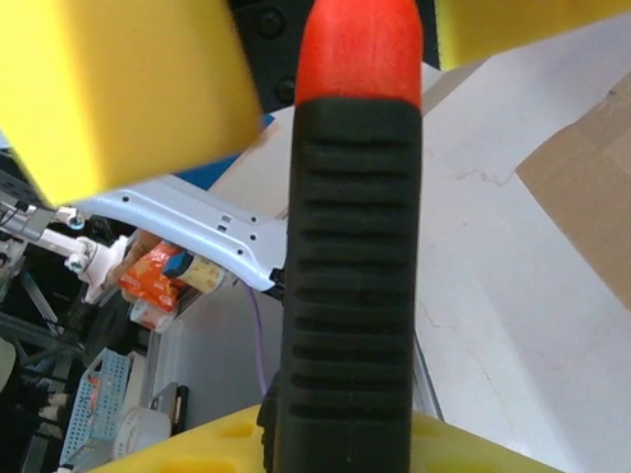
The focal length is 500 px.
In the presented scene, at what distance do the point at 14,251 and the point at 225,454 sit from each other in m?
3.71

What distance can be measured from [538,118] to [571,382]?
0.29m

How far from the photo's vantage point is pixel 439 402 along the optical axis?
454 mm

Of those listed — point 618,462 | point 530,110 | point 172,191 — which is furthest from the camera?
point 530,110

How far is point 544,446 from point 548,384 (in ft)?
0.16

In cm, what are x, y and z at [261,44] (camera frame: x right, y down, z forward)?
(-1.2, -4.3, 11.2)

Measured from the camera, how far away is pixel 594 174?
0.831 ft

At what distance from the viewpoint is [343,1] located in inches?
2.48

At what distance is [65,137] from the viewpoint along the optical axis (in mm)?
48

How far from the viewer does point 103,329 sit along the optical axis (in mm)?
1712

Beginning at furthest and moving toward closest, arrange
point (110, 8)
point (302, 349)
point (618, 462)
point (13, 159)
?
1. point (13, 159)
2. point (618, 462)
3. point (302, 349)
4. point (110, 8)

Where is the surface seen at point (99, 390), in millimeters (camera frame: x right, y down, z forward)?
(-624, 445, 1439)

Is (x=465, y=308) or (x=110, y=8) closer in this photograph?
(x=110, y=8)

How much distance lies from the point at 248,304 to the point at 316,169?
0.76 metres

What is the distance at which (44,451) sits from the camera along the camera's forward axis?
2.73m

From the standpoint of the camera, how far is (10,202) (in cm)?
87.6

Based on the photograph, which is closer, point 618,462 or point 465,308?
point 618,462

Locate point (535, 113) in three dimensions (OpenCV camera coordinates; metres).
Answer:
(0.239, -0.134, 0.543)

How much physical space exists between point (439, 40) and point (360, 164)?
0.05 m

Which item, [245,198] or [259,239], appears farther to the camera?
[245,198]

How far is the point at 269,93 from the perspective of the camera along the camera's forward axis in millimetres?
119

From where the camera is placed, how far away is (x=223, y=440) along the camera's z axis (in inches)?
2.96

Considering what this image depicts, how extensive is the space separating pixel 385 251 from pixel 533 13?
1.60 inches
